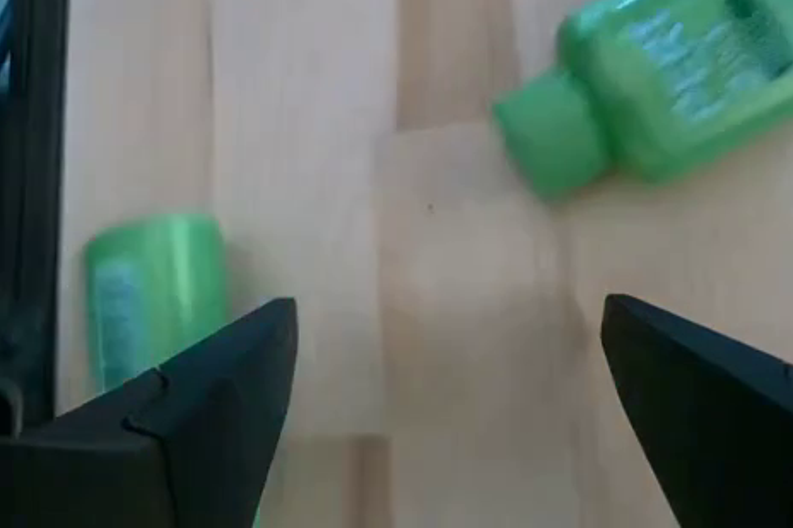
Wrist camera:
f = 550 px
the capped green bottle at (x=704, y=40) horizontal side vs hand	right
